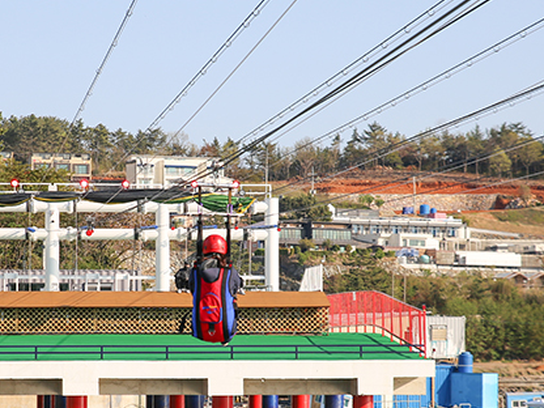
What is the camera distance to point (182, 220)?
6631cm

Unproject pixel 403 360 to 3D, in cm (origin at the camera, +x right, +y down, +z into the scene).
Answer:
(413, 494, 3232)

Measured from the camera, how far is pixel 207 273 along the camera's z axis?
24.1 m

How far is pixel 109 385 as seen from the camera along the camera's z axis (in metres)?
31.7

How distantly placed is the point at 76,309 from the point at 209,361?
636 centimetres

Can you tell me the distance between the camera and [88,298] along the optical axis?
1366 inches

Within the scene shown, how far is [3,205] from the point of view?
4361cm

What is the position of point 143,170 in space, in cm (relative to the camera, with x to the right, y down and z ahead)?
(-641, -164, 5068)

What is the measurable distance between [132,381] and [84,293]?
4294 mm

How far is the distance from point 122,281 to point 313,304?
9.46 meters

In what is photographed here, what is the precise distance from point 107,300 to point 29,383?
4605 mm

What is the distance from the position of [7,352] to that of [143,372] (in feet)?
14.1

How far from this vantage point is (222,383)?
102 ft

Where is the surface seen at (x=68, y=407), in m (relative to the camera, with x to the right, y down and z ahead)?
(-6.31, 6.32, 31.12)

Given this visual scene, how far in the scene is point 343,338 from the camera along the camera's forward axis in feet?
112

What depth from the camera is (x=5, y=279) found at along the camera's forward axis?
43.2m

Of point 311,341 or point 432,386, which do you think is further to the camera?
point 432,386

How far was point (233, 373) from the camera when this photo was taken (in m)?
31.1

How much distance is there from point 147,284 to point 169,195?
2430 cm
